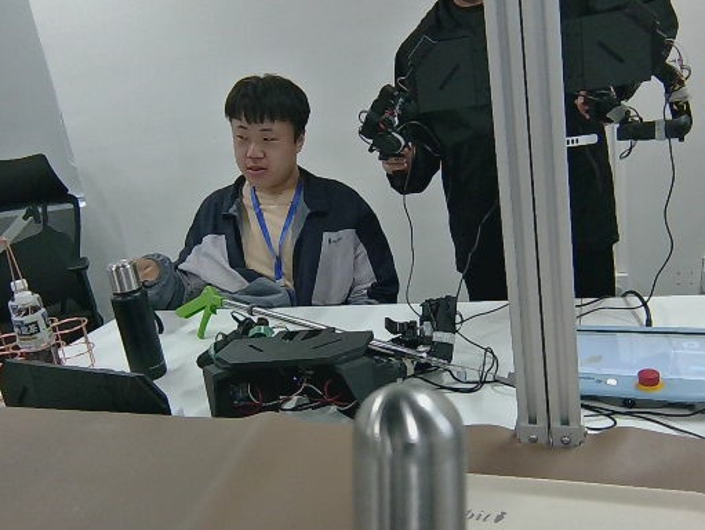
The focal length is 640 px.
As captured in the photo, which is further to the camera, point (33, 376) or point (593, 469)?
point (33, 376)

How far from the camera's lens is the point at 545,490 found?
1.953 feet

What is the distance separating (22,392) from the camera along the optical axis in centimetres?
106.9

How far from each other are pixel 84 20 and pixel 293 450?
271.0cm

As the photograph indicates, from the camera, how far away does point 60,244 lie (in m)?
2.911

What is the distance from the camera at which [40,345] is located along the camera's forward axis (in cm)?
123.8

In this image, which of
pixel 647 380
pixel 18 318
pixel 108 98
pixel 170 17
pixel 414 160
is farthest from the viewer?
pixel 108 98

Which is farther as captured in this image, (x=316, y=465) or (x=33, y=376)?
(x=33, y=376)

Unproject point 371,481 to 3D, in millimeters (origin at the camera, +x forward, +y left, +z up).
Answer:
(102, -3, -35)

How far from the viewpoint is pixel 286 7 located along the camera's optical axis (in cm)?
258.7

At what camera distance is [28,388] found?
3.471 ft

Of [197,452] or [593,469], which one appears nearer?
[593,469]

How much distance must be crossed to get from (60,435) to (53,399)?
0.176m

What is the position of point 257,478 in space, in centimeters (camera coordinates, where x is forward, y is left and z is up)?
(70.1, 10.6, -23.7)

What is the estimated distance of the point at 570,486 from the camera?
591 mm

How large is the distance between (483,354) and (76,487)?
2.327 ft

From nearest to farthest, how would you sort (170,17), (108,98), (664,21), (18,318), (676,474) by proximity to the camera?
(676,474) → (18,318) → (664,21) → (170,17) → (108,98)

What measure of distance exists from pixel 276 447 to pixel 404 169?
1.022 metres

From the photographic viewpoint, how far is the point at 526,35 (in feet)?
1.832

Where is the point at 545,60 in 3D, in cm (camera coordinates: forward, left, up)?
(56.1, -16.8, 17.8)

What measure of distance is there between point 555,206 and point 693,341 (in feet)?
1.878

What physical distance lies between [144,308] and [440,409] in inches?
48.42

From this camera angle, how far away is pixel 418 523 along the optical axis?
98 millimetres
